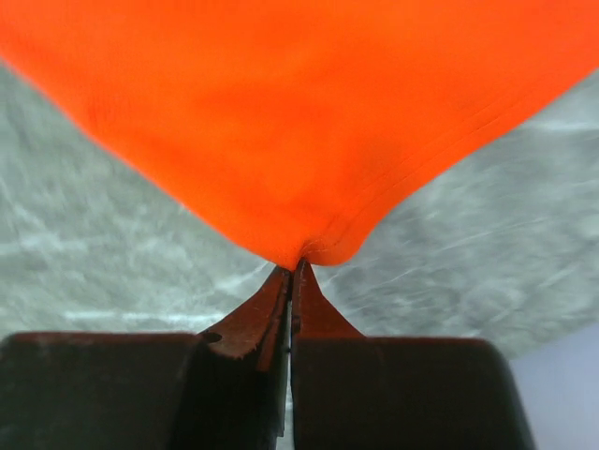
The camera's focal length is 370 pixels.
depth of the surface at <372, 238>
about 178 millimeters
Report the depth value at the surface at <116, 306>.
about 189 millimeters
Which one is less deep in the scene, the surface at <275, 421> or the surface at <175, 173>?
the surface at <275, 421>
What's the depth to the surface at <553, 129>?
about 156 millimeters
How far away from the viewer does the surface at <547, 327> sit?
about 219 millimeters
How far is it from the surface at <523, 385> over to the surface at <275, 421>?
about 233 millimeters
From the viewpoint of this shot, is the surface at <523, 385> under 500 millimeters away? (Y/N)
Y
